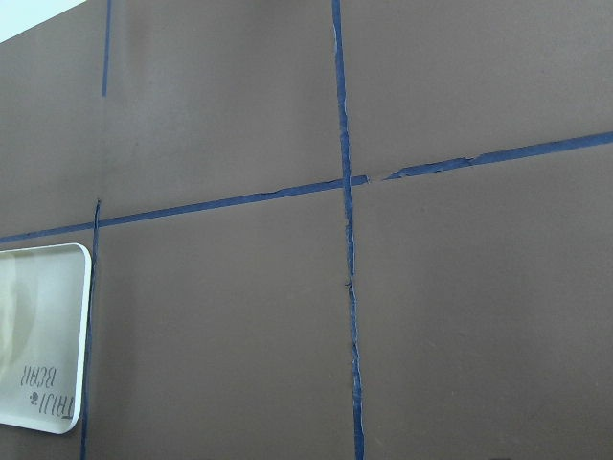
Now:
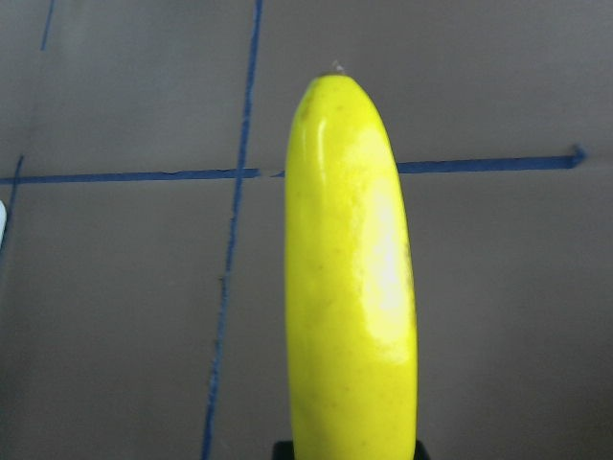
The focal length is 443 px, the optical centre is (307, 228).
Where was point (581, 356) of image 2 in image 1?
out of view
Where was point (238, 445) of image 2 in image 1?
[396, 440]
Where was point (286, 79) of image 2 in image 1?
[379, 88]
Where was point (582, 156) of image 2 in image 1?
out of view
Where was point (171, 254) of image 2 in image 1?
[286, 268]
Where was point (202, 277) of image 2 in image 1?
[325, 285]
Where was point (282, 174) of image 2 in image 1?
[395, 176]
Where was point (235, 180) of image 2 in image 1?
[343, 189]
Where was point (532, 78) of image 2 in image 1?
out of view
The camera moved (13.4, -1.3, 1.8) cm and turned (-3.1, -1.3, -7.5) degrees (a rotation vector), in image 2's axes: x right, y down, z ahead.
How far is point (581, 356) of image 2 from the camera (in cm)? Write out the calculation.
In image 1: out of view, so can't triangulate
Depth ~ 30.8 cm
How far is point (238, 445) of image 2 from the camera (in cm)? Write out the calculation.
In image 1: (396, 440)
Lens distortion: small
Without the rotation = (396, 440) rotated by (3.1, 1.3, 7.5) degrees = (378, 422)
Shift in x = 378 - 238 = 140 px
Pixels from centre = 378 - 307 = 71 px
Depth = (focal length * move right - pixels from centre * move ahead) / shift = (443 * 13.4 - 71 * 1.8) / 140 = (5936.2 - 127.8) / 140 = 5808.4 / 140 = 41.5 cm
